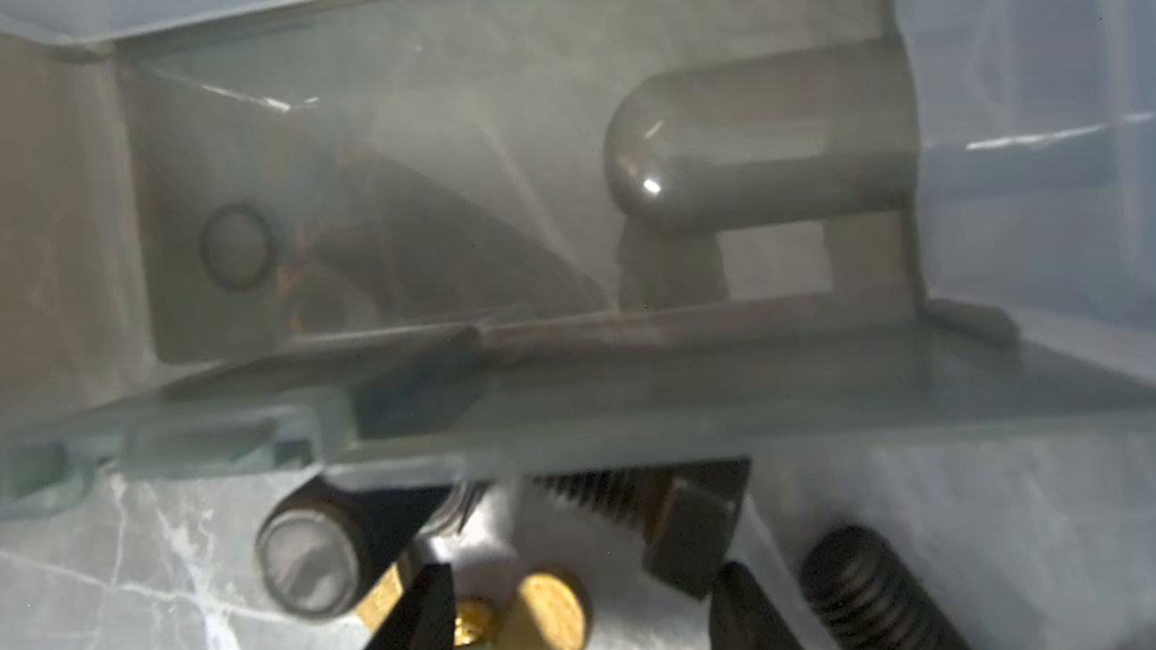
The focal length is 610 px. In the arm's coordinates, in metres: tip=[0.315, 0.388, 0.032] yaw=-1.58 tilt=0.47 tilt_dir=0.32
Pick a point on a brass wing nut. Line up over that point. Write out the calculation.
Brass wing nut: at (545, 628)
Where the gripper would land: (589, 548)
Gap right in the image ≈ -0.007 m
Gap up in the image ≈ -0.013 m
Image right, in the arm's axes = (cos(yaw), sin(yaw)) = (cos(-1.58), sin(-1.58)) = (-0.009, -1.000)
Image up, in the arm's axes = (-sin(yaw), cos(yaw)) = (1.000, -0.009)
Move = gap right × image right + gap up × image up = -0.007 × (-0.009, -1.000) + (-0.013) × (1.000, -0.009) = (-0.013, 0.007) m
New position = tip + move = (0.315, 0.388) + (-0.013, 0.007) = (0.302, 0.395) m
Length of the move = √((-0.013)² + 0.007²) = 0.015 m
Lined up to begin with (within 0.02 m)? 0.015 < 0.02, so yes
